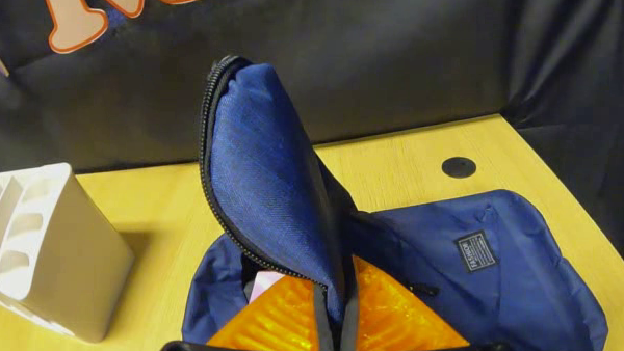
* **the schoolbag at (489, 271) range from camera:** 29 cm
* **3D dist pixel (305, 78) to the schoolbag at (489, 271):** 41 cm
* **pixel (360, 340) range from camera:** 9 cm
* **pixel (244, 349) camera distance:** 8 cm
* **pixel (305, 78) or pixel (229, 336) in front:** Pixel (229, 336)
* **closer to camera (pixel (421, 38) vs pixel (567, 222)):** Pixel (567, 222)
